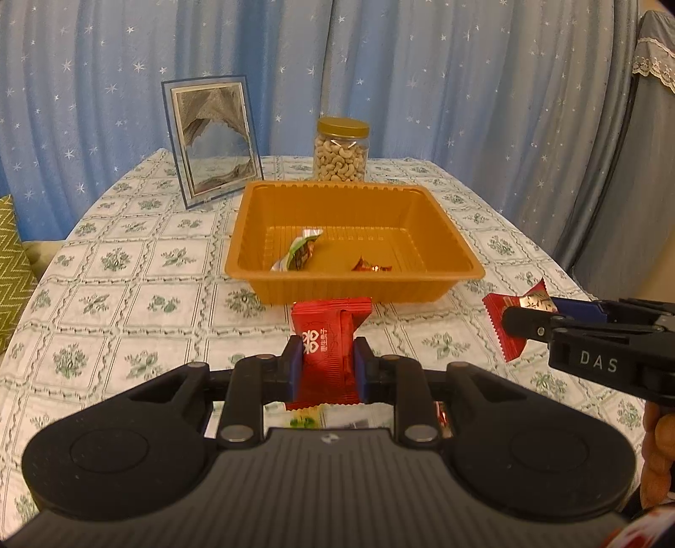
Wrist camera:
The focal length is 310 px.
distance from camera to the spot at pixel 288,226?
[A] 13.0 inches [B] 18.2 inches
B
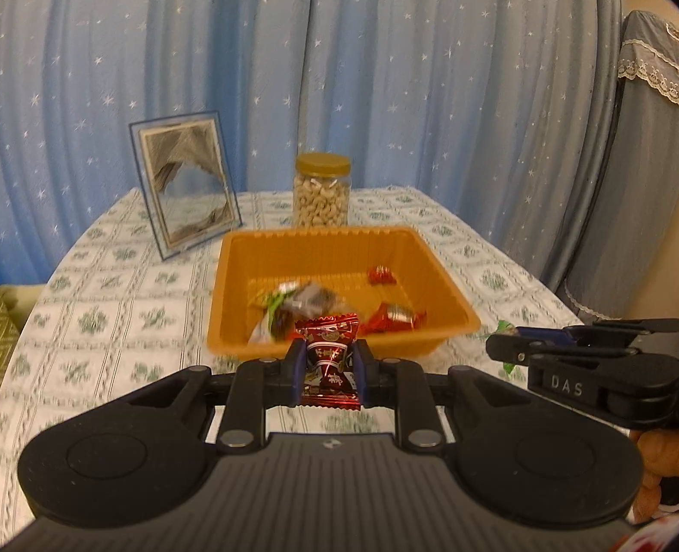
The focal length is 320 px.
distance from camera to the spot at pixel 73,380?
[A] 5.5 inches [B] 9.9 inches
B
